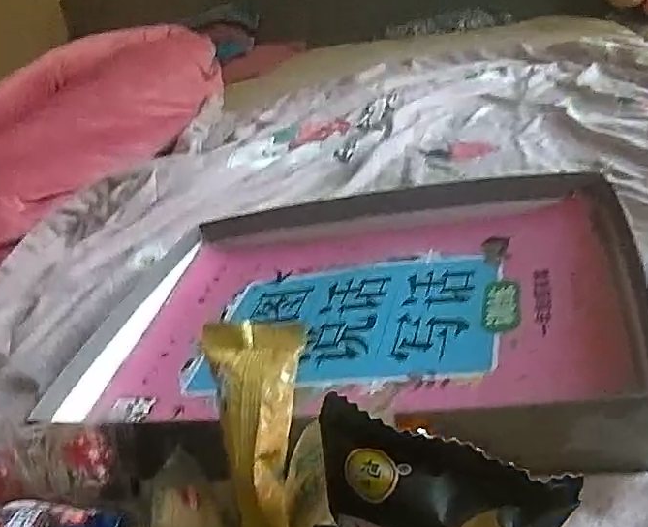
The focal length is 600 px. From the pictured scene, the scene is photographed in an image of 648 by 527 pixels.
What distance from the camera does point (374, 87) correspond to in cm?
85.5

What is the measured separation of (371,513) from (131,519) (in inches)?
6.88

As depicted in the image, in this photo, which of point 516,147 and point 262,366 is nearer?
point 262,366

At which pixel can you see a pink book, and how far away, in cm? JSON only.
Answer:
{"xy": [541, 329], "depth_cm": 26.9}

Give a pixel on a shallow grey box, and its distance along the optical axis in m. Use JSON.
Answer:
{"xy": [638, 426], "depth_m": 0.177}

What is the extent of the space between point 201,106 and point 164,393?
861mm

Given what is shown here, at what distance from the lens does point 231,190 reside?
597mm

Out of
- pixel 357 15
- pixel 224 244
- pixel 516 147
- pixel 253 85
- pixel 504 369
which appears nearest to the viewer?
pixel 504 369

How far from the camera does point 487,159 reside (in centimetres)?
53.0

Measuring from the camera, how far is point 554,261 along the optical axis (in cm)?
31.8

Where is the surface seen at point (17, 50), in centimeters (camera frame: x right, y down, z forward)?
(-150.1, -108.3, 248.7)

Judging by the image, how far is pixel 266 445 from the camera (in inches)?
7.64

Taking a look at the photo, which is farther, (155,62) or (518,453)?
(155,62)

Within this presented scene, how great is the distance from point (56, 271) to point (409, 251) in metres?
0.352

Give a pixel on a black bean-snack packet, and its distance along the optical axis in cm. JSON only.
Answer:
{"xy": [436, 495], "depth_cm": 9.9}

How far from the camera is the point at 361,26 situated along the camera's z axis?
2.044 m

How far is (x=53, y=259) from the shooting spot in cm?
62.2

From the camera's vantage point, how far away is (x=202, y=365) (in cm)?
33.1

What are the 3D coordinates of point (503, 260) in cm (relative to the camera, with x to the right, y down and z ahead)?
(10.4, -0.3, 33.7)
